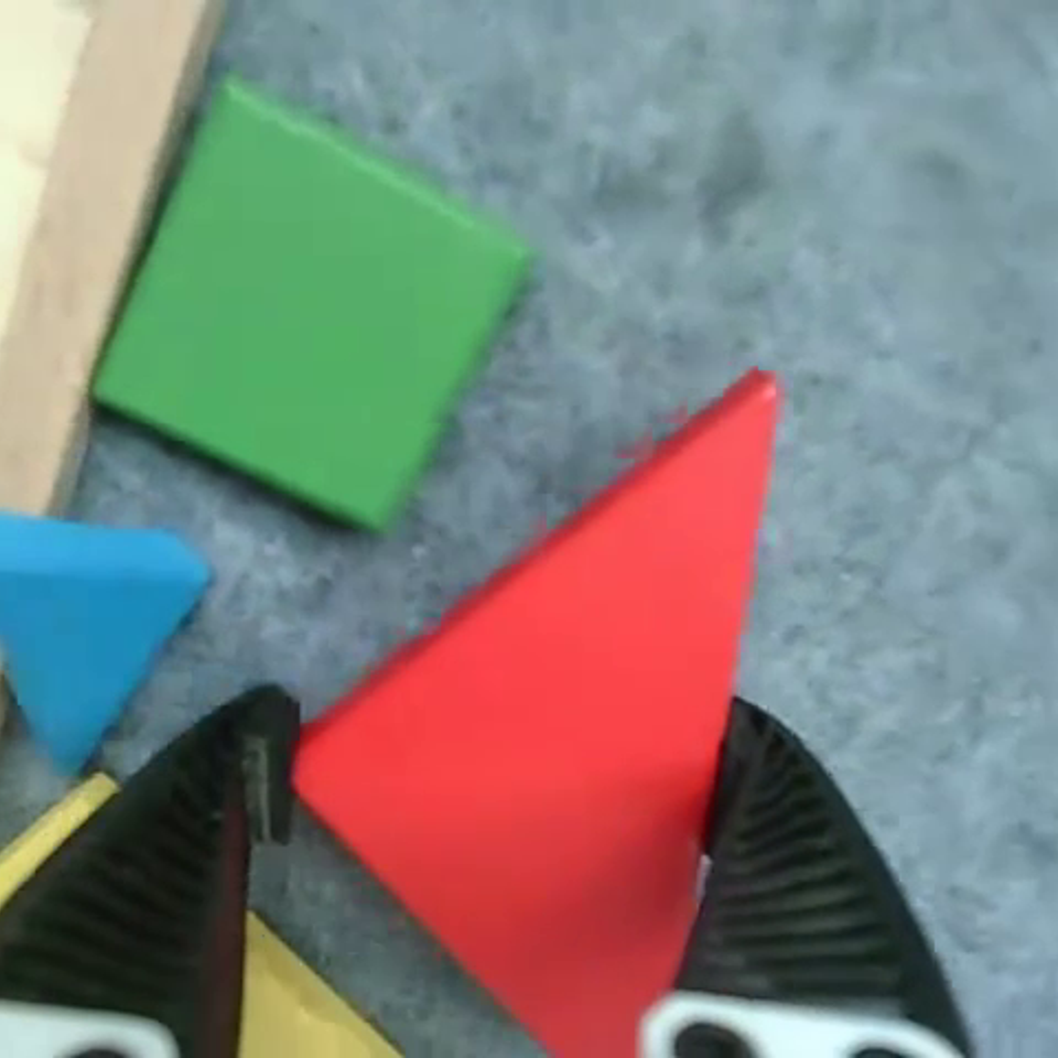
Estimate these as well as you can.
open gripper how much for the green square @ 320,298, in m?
0.034 m
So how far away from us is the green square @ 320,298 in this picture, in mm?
102 mm
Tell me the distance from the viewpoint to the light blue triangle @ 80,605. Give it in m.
0.109 m
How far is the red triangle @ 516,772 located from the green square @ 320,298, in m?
0.056 m
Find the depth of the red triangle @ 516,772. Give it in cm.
11.1 cm
